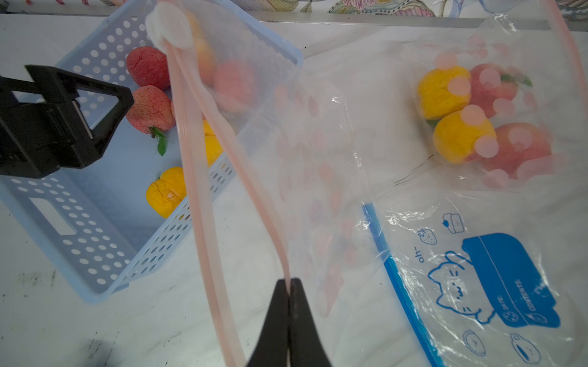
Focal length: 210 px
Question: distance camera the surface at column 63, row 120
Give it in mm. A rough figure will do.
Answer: Close to 147 mm.

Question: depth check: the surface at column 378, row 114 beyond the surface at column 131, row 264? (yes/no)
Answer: Yes.

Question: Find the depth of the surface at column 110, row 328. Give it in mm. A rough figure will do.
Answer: Roughly 266 mm from the viewpoint.

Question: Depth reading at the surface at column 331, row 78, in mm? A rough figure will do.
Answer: Maybe 339 mm.

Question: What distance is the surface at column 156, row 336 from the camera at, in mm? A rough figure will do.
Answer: I'd estimate 262 mm.

